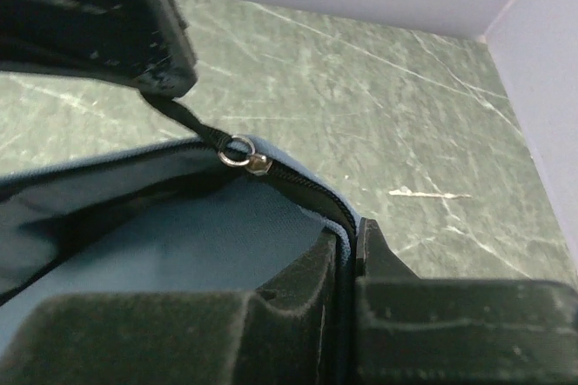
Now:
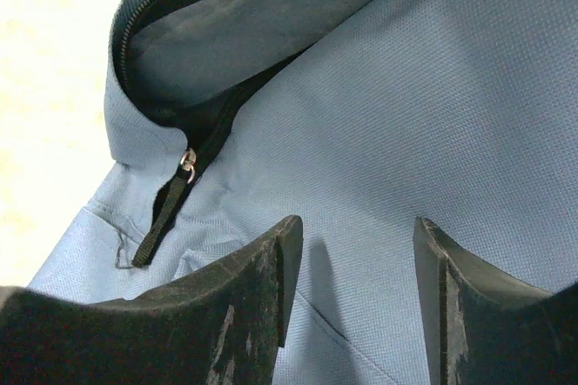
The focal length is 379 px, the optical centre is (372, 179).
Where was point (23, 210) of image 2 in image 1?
out of view
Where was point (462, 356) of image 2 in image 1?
on the gripper
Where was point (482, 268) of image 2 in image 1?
on the gripper
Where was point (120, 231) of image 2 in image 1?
out of view
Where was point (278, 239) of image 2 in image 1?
on the gripper
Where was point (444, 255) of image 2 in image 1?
on the gripper
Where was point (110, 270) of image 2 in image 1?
out of view
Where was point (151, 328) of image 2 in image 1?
on the gripper
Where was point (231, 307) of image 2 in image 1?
on the gripper
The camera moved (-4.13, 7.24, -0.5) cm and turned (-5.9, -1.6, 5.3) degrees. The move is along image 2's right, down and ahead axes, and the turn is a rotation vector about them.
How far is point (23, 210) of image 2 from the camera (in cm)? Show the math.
In image 1: out of view, so can't triangulate
Depth by eye ~ 26.5 cm
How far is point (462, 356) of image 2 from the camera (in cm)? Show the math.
In image 1: it moves with the camera, so can't triangulate
Depth by eye ~ 7.2 cm
